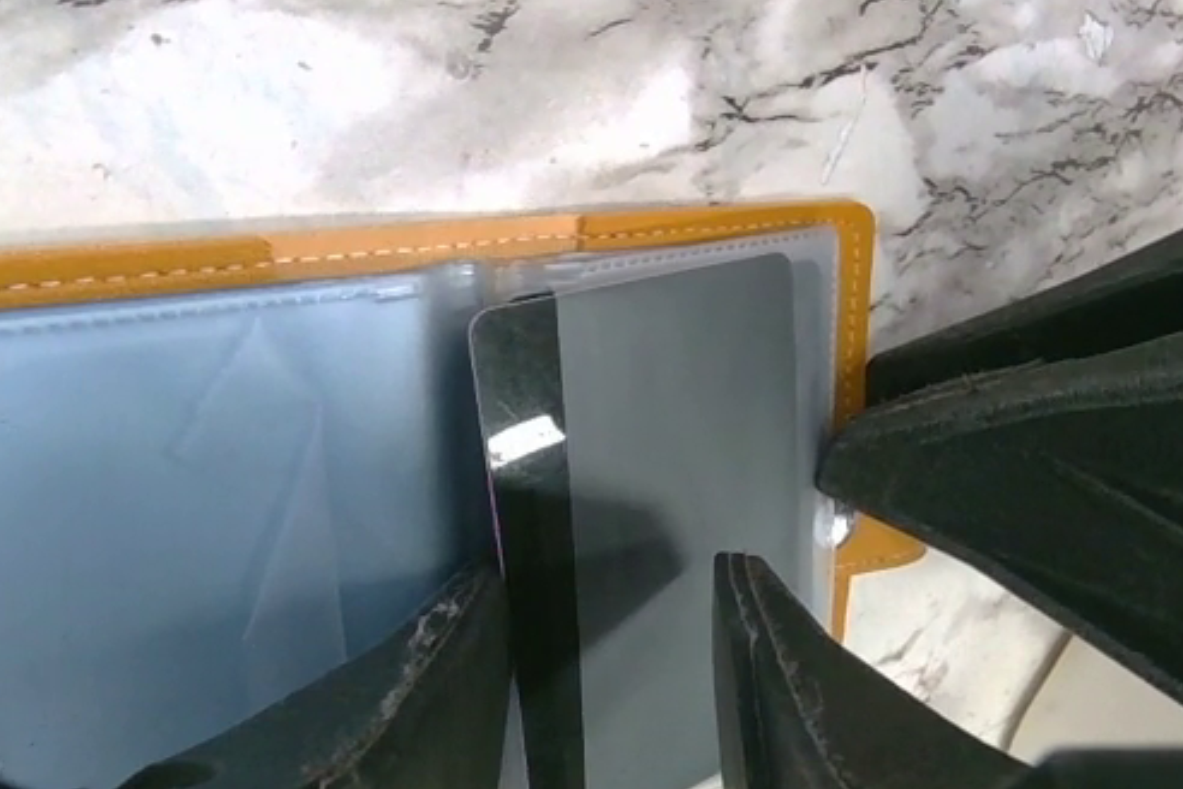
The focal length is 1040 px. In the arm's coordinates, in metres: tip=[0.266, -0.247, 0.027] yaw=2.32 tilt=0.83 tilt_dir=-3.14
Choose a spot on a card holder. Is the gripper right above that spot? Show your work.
Card holder: at (94, 470)
Spot straight below the gripper: (603, 568)
Offset right in the image: about -0.062 m
Offset up in the image: about 0.025 m
Image right, in the arm's axes = (cos(yaw), sin(yaw)) = (cos(2.32), sin(2.32)) = (-0.681, 0.732)
Image up, in the arm's axes = (-sin(yaw), cos(yaw)) = (-0.732, -0.681)
Move = offset right * image right + offset up * image up = -0.062 * (-0.681, 0.732) + 0.025 * (-0.732, -0.681) = (0.024, -0.062) m
Target = tip + move = (0.266, -0.247) + (0.024, -0.062) = (0.290, -0.309) m
Length of the move = sqrt(0.024^2 + (-0.062)^2) = 0.066 m
Lined up (within 0.02 m)? 0.066 >= 0.02, so no
